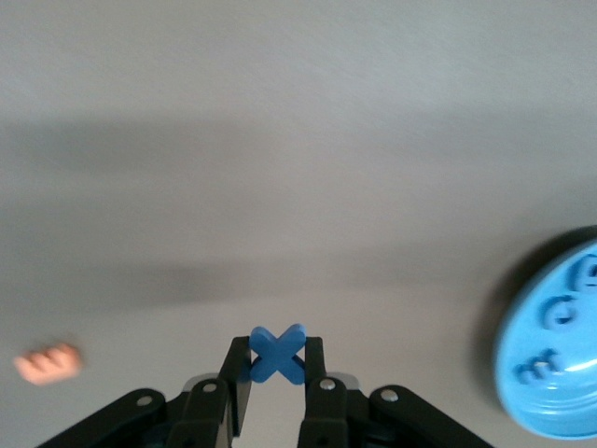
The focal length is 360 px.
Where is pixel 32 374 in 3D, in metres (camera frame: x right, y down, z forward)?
(-0.186, 0.103, 0.248)

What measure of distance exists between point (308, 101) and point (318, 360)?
15.7cm

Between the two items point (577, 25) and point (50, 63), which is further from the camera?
point (577, 25)

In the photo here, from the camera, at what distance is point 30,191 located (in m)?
0.218

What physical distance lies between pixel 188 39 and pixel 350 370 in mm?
263

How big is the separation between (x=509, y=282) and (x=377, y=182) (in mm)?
144

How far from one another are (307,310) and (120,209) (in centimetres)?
14.7

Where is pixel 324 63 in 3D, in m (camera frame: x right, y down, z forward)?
(0.014, -0.099, 0.219)

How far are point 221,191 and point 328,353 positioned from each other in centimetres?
15.3

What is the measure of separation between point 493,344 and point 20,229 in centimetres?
36.3

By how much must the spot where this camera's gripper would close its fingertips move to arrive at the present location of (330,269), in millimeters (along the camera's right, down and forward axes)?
(33, -28, 99)

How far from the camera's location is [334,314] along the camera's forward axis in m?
0.275

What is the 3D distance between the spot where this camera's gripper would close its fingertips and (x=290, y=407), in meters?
0.162

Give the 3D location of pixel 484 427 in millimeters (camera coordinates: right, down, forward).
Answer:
(173, 190, 336)

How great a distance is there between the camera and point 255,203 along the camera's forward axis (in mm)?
240

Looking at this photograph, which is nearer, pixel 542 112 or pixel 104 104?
pixel 104 104

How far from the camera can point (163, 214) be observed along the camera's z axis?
23.4 centimetres

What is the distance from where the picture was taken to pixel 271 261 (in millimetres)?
255

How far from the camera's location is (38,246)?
22.9 cm

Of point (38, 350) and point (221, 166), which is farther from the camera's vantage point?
point (38, 350)

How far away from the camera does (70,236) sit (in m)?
0.230

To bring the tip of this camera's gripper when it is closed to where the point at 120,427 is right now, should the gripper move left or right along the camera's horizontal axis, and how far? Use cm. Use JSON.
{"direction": "left", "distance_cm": 3.8}

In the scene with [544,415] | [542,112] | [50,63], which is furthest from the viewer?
[544,415]

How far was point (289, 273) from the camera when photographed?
0.260 metres

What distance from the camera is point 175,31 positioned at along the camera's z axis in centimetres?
20.3

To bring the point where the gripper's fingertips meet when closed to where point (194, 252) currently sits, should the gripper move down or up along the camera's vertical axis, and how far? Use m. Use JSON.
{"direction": "up", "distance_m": 0.041}

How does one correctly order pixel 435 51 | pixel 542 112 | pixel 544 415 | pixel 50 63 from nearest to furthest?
pixel 50 63
pixel 435 51
pixel 542 112
pixel 544 415
